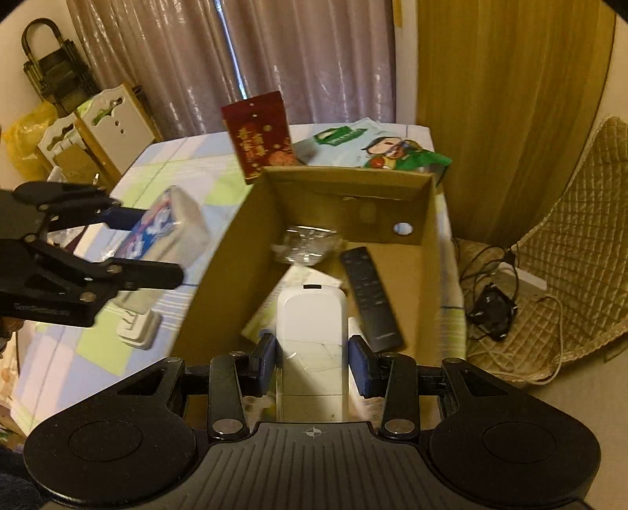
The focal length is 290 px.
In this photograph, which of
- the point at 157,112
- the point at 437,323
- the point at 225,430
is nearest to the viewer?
the point at 225,430

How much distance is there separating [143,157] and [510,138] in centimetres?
100.3

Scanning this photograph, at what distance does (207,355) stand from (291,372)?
17.6 cm

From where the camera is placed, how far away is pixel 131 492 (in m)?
0.031

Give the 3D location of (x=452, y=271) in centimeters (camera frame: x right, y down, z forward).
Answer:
(19.0, -0.1, 37.2)

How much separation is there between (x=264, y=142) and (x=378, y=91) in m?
1.095

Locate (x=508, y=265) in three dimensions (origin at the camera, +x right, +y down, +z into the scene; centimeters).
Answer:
(49.1, -1.6, 62.4)

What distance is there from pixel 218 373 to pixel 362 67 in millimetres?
1498

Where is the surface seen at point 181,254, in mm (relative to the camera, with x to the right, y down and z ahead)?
(-86, -12, 178)

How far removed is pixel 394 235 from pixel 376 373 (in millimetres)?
323

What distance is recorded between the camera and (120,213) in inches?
8.10

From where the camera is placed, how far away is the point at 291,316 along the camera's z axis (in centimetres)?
14.1

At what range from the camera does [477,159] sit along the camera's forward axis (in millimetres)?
635

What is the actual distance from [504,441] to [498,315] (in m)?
0.694

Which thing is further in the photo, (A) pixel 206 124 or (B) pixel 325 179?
(A) pixel 206 124

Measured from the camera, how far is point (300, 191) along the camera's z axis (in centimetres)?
36.9

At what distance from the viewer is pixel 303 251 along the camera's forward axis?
0.381 meters

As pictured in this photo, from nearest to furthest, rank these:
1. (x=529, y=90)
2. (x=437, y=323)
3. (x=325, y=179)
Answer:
(x=437, y=323) → (x=325, y=179) → (x=529, y=90)

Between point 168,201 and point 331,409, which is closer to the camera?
point 331,409

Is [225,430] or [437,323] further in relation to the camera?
[437,323]

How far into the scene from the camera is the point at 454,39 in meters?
0.404

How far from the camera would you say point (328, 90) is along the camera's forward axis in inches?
51.66

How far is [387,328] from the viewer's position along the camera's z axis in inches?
12.70
